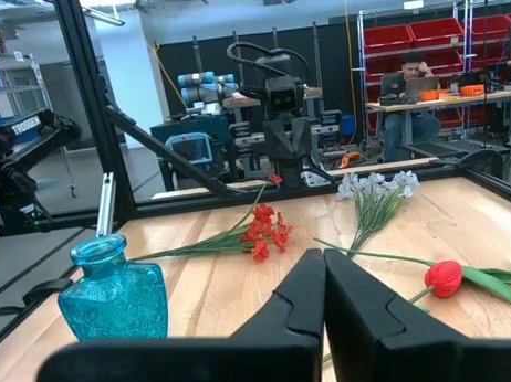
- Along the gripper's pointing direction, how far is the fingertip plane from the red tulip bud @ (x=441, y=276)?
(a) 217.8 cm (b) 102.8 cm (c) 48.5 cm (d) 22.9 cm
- (d)
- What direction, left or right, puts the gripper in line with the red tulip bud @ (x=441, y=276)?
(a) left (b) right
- (b)
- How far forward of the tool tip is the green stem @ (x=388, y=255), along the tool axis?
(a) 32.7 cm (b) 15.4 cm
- (a)
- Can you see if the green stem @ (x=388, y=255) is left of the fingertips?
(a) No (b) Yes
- (a)
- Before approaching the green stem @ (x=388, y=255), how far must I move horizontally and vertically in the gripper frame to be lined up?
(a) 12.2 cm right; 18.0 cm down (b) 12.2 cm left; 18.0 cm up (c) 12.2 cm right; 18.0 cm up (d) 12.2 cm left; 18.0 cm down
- (a)
